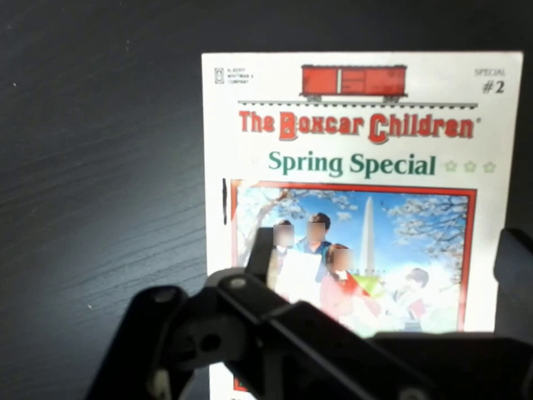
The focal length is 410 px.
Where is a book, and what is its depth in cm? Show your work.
Position in the image: (358, 139)
Opposite edges: (205, 195), (507, 193)
Apparent size = √((507 − 205)² + (195 − 193)²) = 302 px
Actual size ≈ 14.1 cm
Depth = focal length × actual size / apparent size = 410 × 14.1 / 302 = 19.1 cm
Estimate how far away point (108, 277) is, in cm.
22.0
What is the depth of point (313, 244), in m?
0.20
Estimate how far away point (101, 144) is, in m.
0.21
